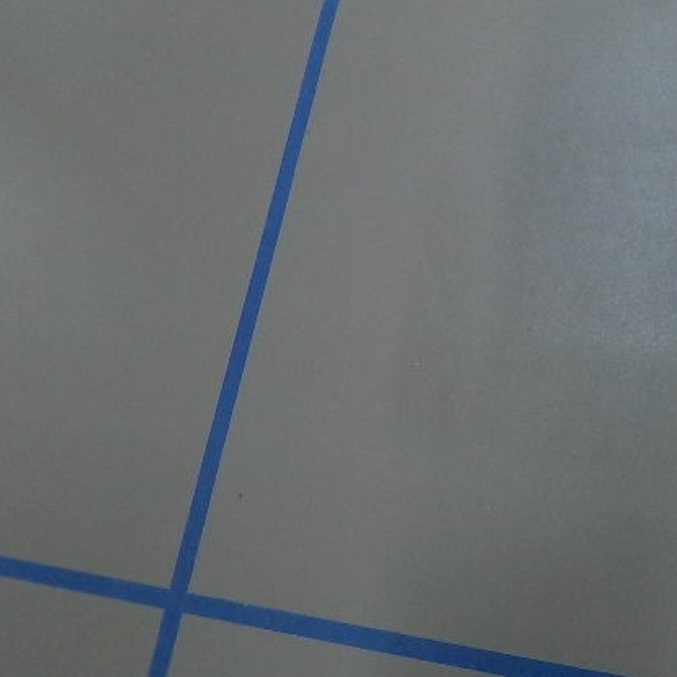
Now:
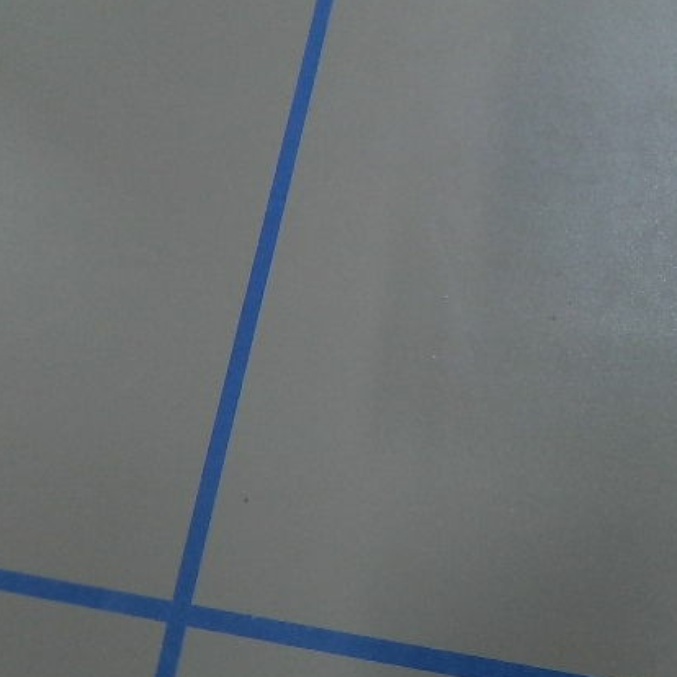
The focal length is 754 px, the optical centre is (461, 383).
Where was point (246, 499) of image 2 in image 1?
[241, 494]
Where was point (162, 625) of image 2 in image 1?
[159, 611]
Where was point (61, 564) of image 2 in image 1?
[65, 555]
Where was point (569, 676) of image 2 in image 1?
[542, 660]
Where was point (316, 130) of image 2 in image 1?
[312, 150]
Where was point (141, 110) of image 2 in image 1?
[148, 130]
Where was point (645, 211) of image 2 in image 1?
[617, 229]
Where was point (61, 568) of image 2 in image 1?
[65, 558]
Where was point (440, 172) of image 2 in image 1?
[428, 191]
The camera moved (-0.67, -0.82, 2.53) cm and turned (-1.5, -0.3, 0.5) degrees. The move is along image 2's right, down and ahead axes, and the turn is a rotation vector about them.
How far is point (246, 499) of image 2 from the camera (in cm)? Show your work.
Match in image 1: (241, 494)
Lens distortion: small
Without the rotation = (241, 494) rotated by (1.5, 0.3, -0.5) degrees = (247, 476)
Parallax in y = 476 - 499 = -23 px
Pixels from centre = 476 - 383 = 93 px
Depth = (focal length · move down - pixels from centre · move ahead) / parallax = (754 · (-0.82) - 93 · 2.53) / (-23) = (-618.28 - 235.29) / (-23) = -853.57 / (-23) = 37.1 cm
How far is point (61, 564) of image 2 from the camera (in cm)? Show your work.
Match in image 1: (65, 555)
Lens distortion: small
Without the rotation = (65, 555) rotated by (1.5, 0.3, -0.5) degrees = (74, 537)
Parallax in y = 537 - 564 = -27 px
Pixels from centre = 537 - 383 = 154 px
Depth = (focal length · move down - pixels from centre · move ahead) / parallax = (754 · (-0.82) - 154 · 2.53) / (-27) = (-618.28 - 389.62) / (-27) = -1007.9 / (-27) = 37.3 cm
